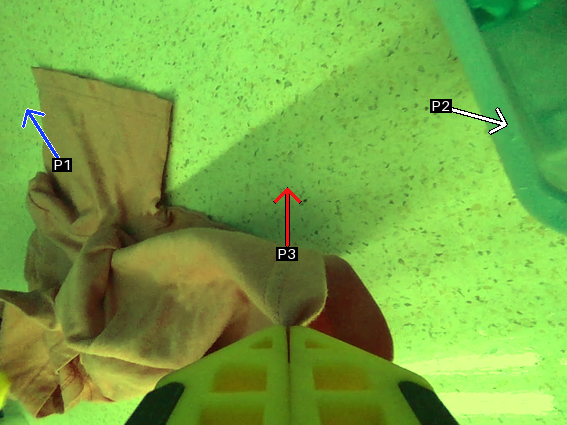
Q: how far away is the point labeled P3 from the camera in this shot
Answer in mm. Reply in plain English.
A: The point labeled P3 is at a depth of 215 mm.
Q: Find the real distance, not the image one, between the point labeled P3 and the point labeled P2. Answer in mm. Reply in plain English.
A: The distance separating the point labeled P3 and the point labeled P2 is roughly 143 mm.
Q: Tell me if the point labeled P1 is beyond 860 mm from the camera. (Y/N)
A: N
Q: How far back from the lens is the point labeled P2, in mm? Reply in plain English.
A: The distance between the lens and the point labeled P2 is 82 mm.
